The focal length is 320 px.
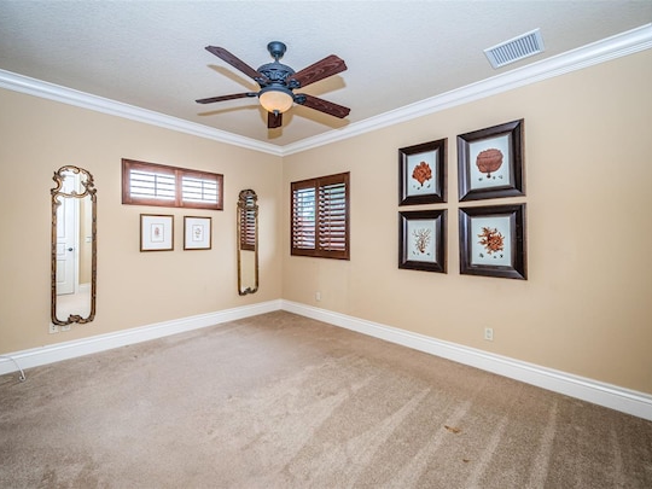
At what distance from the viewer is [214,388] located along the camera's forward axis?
105 inches

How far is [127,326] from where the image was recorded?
3601mm

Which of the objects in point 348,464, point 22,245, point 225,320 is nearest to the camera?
point 348,464

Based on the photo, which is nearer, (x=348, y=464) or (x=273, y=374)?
(x=348, y=464)

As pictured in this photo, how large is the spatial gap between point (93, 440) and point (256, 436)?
3.35ft

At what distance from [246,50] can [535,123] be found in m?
2.51

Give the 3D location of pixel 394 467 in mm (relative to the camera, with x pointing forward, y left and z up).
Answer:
(1811, -378, -1254)

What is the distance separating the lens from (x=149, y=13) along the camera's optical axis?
2074 millimetres

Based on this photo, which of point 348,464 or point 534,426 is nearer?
point 348,464

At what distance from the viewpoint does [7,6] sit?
6.47 ft

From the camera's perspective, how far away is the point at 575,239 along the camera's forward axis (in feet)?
8.75

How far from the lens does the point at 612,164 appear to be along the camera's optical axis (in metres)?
2.50

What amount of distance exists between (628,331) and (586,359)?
358 mm

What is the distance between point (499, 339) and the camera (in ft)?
10.0

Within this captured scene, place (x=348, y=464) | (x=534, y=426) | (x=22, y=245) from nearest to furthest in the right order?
(x=348, y=464) < (x=534, y=426) < (x=22, y=245)

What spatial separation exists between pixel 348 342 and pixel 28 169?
3.75 metres

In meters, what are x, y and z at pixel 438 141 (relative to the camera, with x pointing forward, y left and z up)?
(3.42, -1.18, 1.08)

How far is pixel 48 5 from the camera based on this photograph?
1.97 m

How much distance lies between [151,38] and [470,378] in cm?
383

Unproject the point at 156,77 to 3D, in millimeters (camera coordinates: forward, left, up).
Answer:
(2885, 1577, 1543)

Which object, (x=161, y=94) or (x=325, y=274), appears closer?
(x=161, y=94)

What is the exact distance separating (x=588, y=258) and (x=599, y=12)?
1.71 meters

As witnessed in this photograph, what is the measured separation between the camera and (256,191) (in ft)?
16.2
